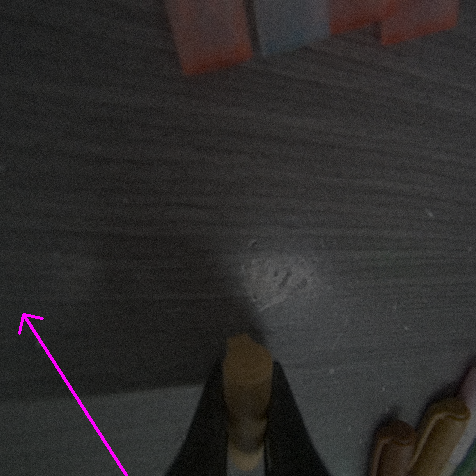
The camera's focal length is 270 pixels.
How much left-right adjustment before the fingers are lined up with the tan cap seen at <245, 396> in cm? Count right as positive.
0.1
